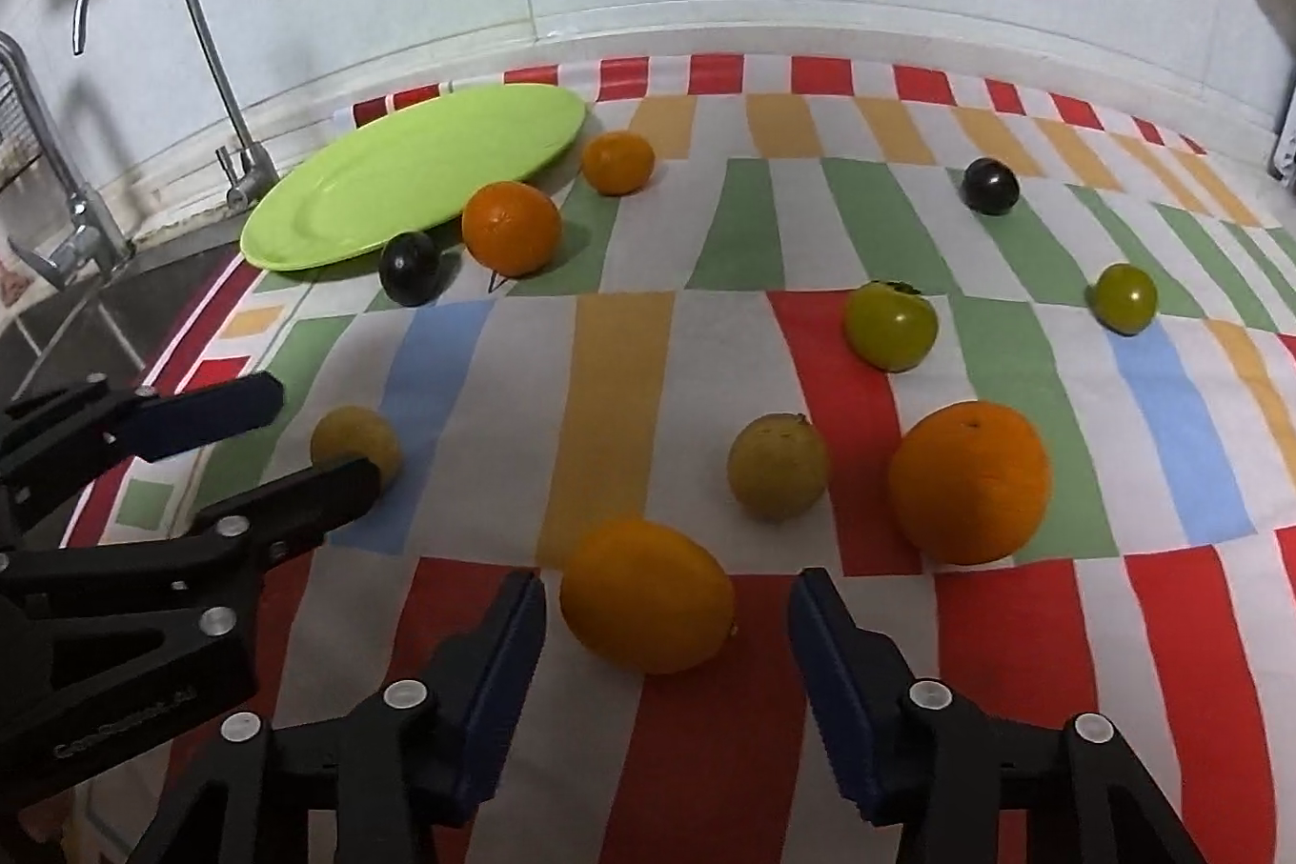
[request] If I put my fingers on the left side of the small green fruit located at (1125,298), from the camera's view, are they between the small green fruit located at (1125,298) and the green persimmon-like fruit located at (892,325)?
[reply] yes
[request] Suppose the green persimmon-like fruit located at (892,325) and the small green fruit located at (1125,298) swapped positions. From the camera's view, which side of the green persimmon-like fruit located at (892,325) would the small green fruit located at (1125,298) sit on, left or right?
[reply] left
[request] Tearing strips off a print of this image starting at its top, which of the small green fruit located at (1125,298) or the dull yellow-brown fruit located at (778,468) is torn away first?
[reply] the small green fruit
